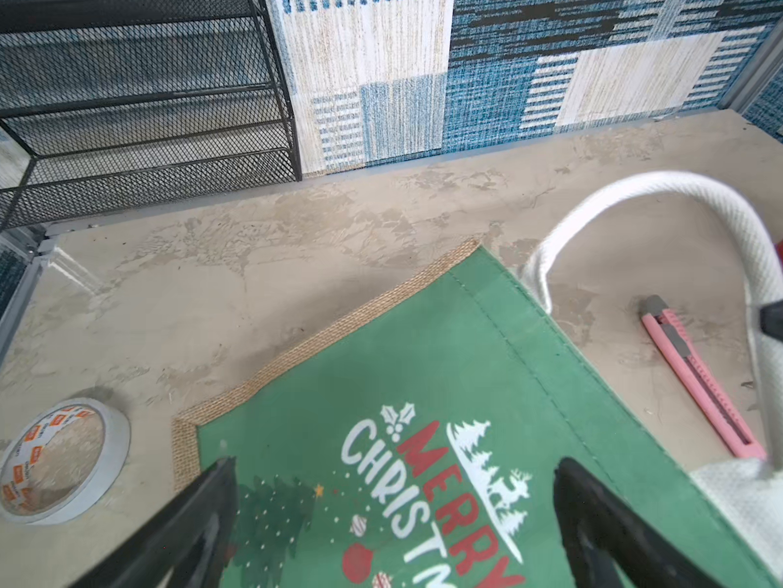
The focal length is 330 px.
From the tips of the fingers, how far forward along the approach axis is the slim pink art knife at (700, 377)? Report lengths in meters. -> Approx. 0.186 meters.
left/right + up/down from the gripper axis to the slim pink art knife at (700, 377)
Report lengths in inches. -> Move 11.7 inches to the right and 5.2 inches down.
